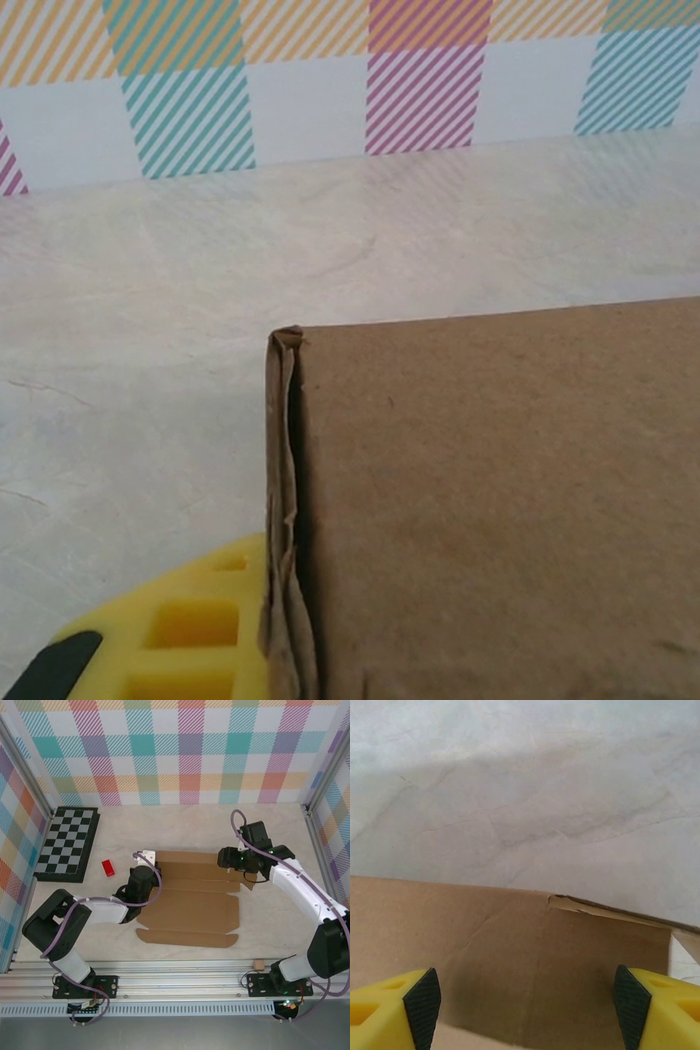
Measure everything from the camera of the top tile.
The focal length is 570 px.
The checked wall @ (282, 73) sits 40.3 centimetres from the camera.
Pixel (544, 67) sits 44.4 centimetres from the camera.
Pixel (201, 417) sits 26.4 centimetres from the camera.
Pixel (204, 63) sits 38.7 centimetres from the camera.
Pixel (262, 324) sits 31.2 centimetres from the camera.
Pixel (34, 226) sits 38.3 centimetres from the camera.
